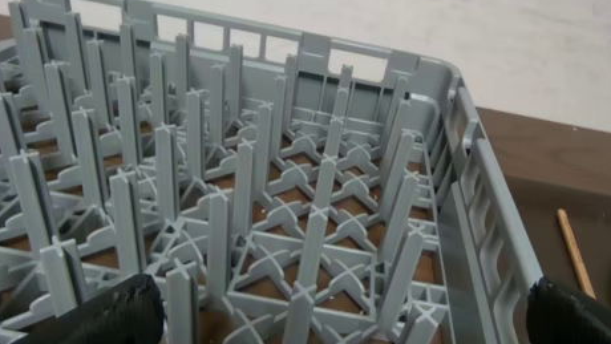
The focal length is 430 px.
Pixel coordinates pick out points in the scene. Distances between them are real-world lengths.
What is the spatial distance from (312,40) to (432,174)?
186mm

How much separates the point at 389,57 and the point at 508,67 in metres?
0.23

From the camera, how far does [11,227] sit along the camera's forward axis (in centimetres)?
29.8

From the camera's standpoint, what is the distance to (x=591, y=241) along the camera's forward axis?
37.8 cm

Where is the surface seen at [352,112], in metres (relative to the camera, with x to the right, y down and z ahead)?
(0.054, -0.068, 0.481)

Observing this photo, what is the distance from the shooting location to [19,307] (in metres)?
0.26

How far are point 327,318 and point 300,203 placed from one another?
98mm

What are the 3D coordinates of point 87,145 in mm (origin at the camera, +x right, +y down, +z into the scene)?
(-142, -18, 293)

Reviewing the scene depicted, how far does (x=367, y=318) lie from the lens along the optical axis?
10.64 inches

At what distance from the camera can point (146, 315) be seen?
9.6 centimetres

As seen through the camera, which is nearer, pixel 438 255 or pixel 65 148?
pixel 438 255

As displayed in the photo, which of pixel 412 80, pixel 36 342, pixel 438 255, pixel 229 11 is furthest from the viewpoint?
pixel 229 11

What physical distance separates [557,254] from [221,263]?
284mm

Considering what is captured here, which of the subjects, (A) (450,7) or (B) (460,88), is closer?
(B) (460,88)

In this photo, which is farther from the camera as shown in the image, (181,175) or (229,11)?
(229,11)

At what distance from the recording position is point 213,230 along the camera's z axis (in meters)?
0.24

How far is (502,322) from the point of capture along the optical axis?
0.720ft

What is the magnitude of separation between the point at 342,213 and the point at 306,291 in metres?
0.16

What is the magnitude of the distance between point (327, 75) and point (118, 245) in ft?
0.92

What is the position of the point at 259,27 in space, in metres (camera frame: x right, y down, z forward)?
(-0.047, -0.151, 0.446)

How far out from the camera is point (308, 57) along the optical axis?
45.5 centimetres

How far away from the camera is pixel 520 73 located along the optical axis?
0.56m

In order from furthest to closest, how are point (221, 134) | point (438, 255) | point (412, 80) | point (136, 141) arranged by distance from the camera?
point (412, 80) > point (221, 134) > point (136, 141) > point (438, 255)
